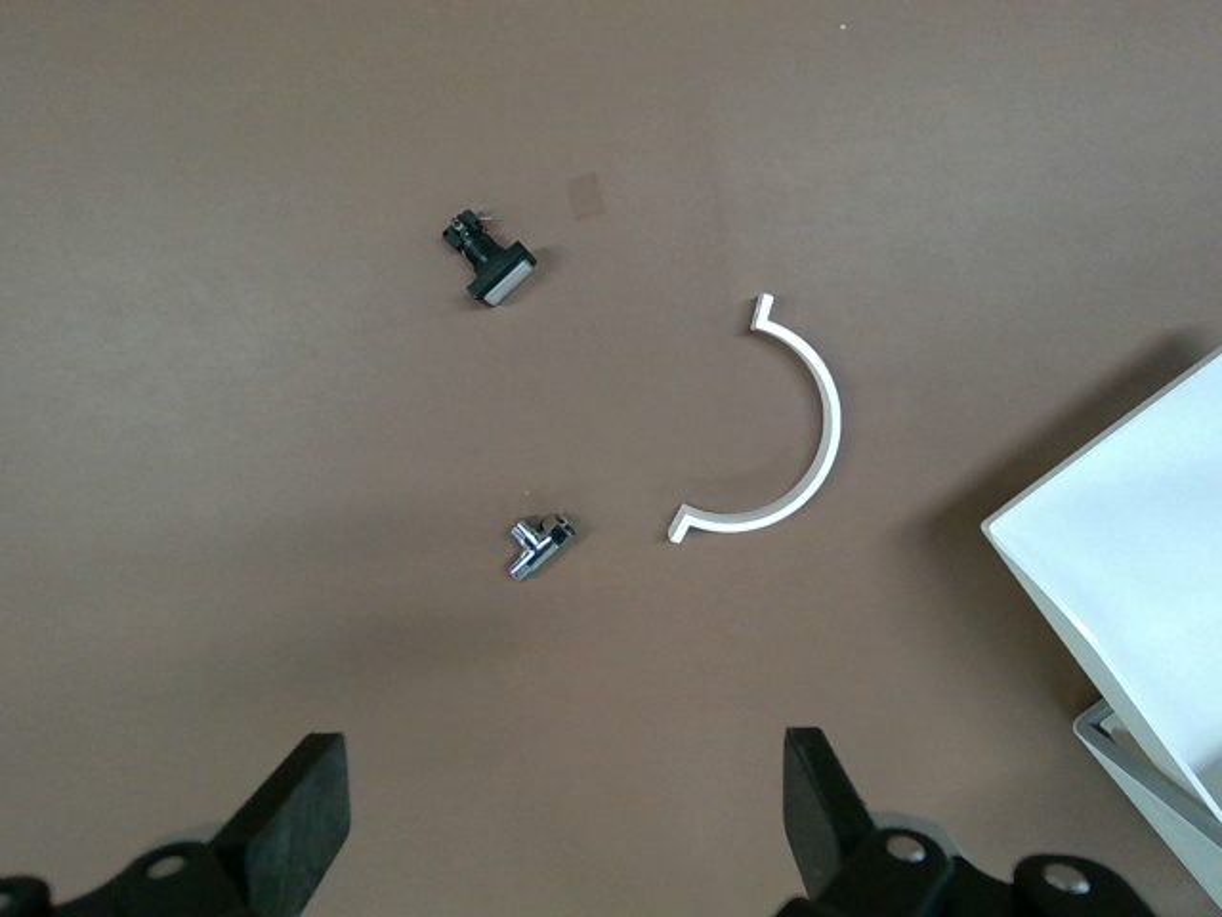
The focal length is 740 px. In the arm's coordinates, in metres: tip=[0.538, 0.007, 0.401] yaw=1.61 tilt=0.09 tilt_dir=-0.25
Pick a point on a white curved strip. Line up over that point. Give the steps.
White curved strip: pixel (690, 516)
Spot straight below the gripper: (616, 457)
Gap right in the image ≈ 0.054 m
Gap up in the image ≈ -0.044 m
Image right, in the arm's axes = (cos(yaw), sin(yaw)) = (cos(1.61), sin(1.61)) = (-0.039, 0.999)
Image up, in the arm's axes = (-sin(yaw), cos(yaw)) = (-0.999, -0.039)
Move = gap right × image right + gap up × image up = 0.054 × (-0.039, 0.999) + (-0.044) × (-0.999, -0.039) = (0.042, 0.056) m
Target = tip + move = (0.538, 0.007) + (0.042, 0.056) = (0.580, 0.063) m
Length of the move = √(0.042² + 0.056²) = 0.070 m
Lined up before the move (within 0.02 m)? 0.070 ≥ 0.02, so no
